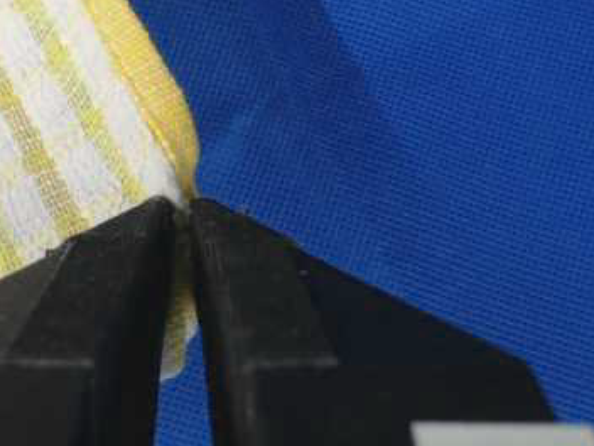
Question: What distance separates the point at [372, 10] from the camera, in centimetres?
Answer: 24.3cm.

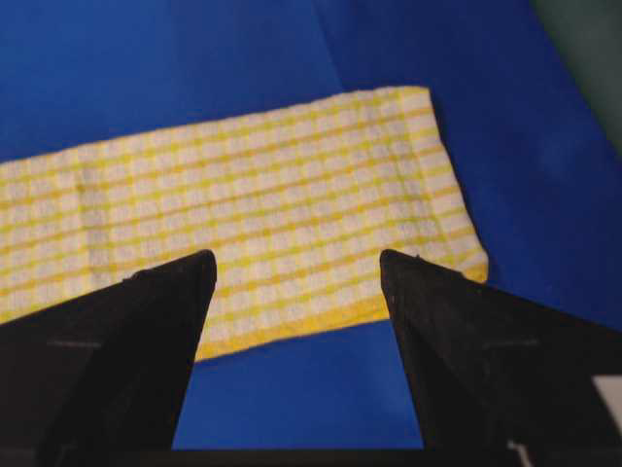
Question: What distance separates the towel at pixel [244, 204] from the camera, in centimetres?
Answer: 35.3cm.

